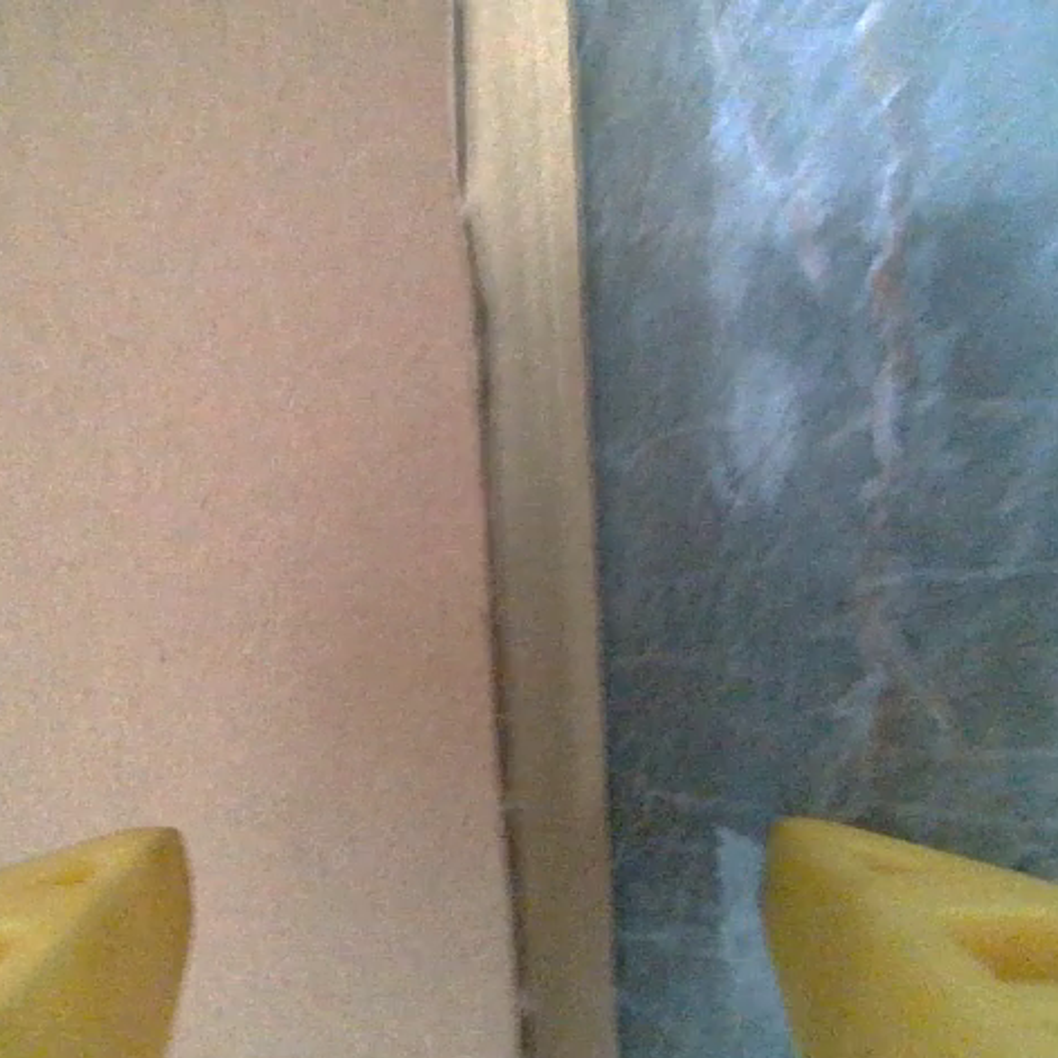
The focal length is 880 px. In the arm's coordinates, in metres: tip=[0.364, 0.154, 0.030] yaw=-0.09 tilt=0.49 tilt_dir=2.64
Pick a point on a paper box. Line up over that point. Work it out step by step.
Paper box: at (147, 450)
Spot straight below the gripper: (523, 798)
Error right in the image ≈ -0.056 m
Error up in the image ≈ 0.038 m
Image right, in the arm's axes = (cos(yaw), sin(yaw)) = (cos(-0.09), sin(-0.09)) = (0.996, -0.090)
Image up, in the arm's axes = (-sin(yaw), cos(yaw)) = (0.090, 0.996)
Move = error right × image right + error up × image up = -0.056 × (0.996, -0.090) + 0.038 × (0.090, 0.996) = (-0.052, 0.043) m
New position = tip + move = (0.364, 0.154) + (-0.052, 0.043) = (0.312, 0.197) m
Distance to move = √((-0.052)² + 0.043²) = 0.067 m
Lined up before moving (within 0.02 m)? 0.067 ≥ 0.02, so no
